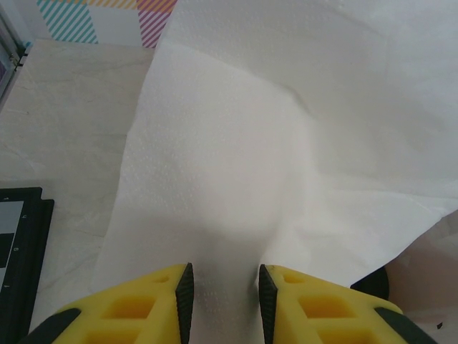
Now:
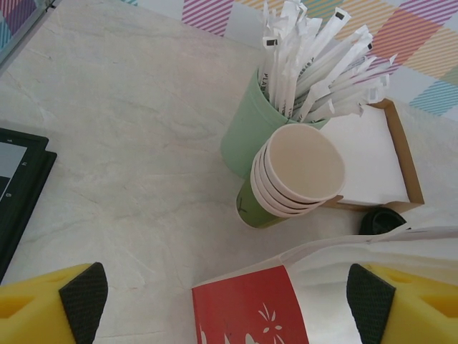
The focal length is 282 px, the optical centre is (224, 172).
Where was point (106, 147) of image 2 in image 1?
[98, 182]
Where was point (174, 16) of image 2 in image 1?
[135, 44]
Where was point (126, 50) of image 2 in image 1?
[97, 87]
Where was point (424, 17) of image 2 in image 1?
out of view
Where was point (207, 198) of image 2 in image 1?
hidden
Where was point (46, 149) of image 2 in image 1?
[42, 198]
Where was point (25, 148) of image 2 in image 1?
[22, 202]
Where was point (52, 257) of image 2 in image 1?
[71, 297]
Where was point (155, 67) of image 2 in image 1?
[128, 96]
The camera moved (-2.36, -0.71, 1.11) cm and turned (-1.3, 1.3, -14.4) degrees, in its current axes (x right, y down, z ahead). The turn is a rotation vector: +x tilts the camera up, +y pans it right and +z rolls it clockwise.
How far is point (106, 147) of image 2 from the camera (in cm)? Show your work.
Same point in image 1: (98, 182)
Lens distortion: small
Without the rotation = (98, 182) rotated by (1.3, -1.3, 14.4) degrees = (93, 143)
Disparity in x = 93 − 106 = -13 px
Pixels from centre = 93 − 224 = -131 px
Depth = (focal length × move right − pixels from centre × move ahead) / disparity = (282 × (-2.36) − (-131) × 1.11) / (-13) = (-665.52 − (-145.41)) / (-13) = -520.11 / (-13) = 40.0 cm
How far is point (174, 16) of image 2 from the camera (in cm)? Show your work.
Same point in image 1: (135, 44)
Lens distortion: small
Without the rotation = (135, 44) rotated by (1.3, -1.3, 14.4) degrees = (163, 16)
Disparity in x = 163 − 174 = -11 px
Pixels from centre = 163 − 224 = -61 px
Depth = (focal length × move right − pixels from centre × move ahead) / disparity = (282 × (-2.36) − (-61) × 1.11) / (-11) = (-665.52 − (-67.71)) / (-11) = -597.81 / (-11) = 54.3 cm
